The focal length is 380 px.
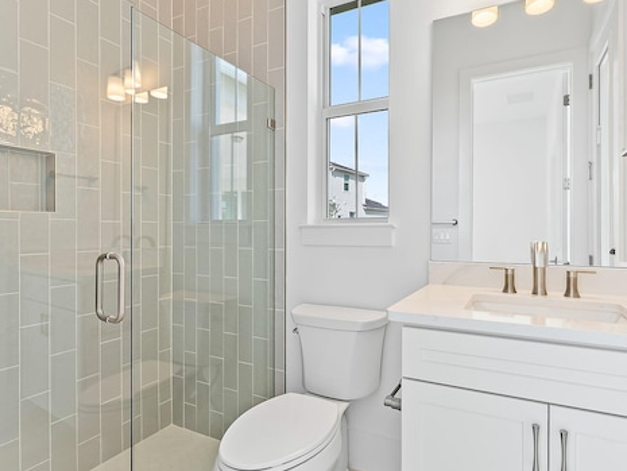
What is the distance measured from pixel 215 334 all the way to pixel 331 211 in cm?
81

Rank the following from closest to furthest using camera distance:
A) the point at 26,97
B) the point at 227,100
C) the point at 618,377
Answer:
the point at 618,377 → the point at 26,97 → the point at 227,100

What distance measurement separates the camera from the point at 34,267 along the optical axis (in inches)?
62.6

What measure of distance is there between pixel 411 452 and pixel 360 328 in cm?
54

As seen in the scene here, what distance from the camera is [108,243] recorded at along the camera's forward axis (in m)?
1.79

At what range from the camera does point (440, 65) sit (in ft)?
5.06

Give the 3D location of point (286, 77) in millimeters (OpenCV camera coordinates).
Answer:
(-127, -816, 1962)

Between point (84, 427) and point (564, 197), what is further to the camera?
point (84, 427)

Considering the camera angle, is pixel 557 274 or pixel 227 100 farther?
pixel 227 100

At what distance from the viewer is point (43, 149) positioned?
63.3 inches

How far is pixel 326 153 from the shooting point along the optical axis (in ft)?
6.38

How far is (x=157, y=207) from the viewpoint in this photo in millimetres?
1760

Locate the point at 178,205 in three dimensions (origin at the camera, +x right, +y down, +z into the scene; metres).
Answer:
(-0.59, -0.13, 1.77)

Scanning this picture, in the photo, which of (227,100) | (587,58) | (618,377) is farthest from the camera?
(227,100)

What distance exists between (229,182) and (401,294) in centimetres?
97

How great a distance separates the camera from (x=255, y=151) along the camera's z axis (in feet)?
6.39

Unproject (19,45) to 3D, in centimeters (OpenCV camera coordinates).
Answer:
(-106, -70, 151)

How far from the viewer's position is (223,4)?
217 cm

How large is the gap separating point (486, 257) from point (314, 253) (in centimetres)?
81

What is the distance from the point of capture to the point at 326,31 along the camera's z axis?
1962mm

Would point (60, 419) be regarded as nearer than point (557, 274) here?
No

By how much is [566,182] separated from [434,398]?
0.95 m

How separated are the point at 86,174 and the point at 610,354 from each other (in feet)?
6.52
